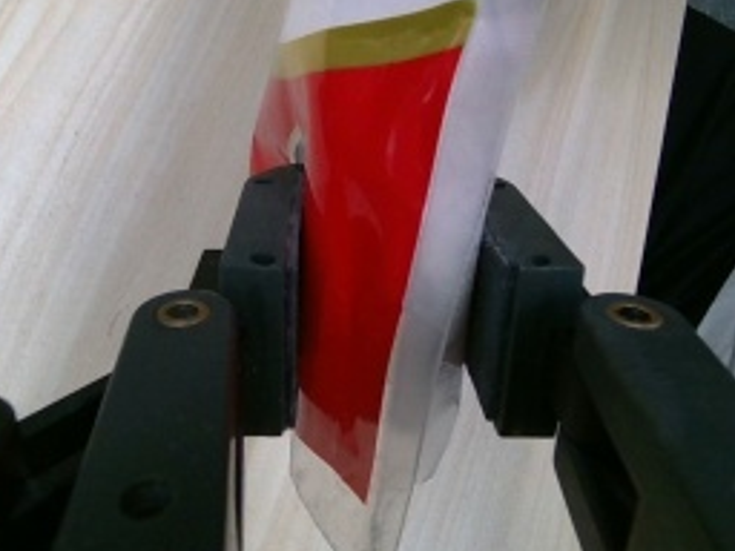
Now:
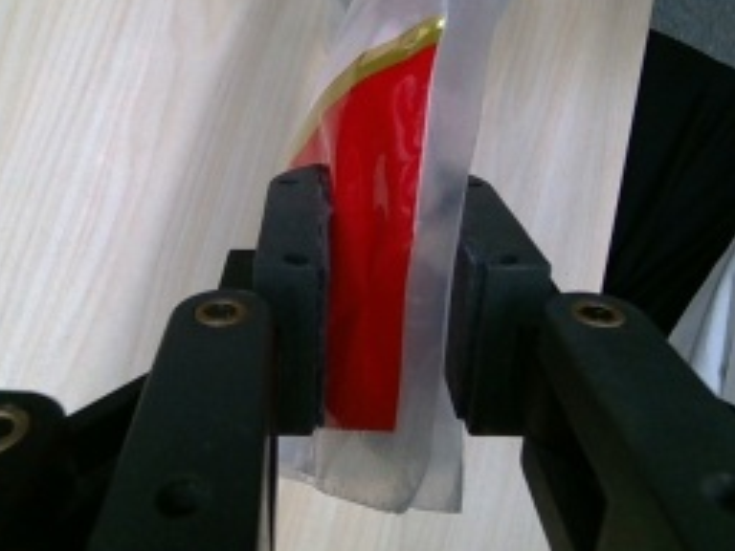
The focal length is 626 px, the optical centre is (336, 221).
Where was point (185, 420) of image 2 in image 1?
on the gripper
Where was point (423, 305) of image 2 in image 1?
moved
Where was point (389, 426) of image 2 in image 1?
moved
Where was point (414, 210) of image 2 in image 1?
moved
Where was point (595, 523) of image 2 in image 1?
on the gripper
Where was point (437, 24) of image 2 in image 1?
moved
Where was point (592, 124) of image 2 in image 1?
[638, 35]
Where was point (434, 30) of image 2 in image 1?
moved
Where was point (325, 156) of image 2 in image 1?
moved
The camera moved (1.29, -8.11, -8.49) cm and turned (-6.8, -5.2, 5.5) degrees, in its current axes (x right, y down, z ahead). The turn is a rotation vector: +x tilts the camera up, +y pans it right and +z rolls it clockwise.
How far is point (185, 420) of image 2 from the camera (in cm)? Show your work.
In image 1: it moves with the camera, so can't triangulate
Depth ≈ 6.0 cm
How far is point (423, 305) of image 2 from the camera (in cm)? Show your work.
In image 1: it moved, so can't triangulate
Depth ≈ 9.2 cm
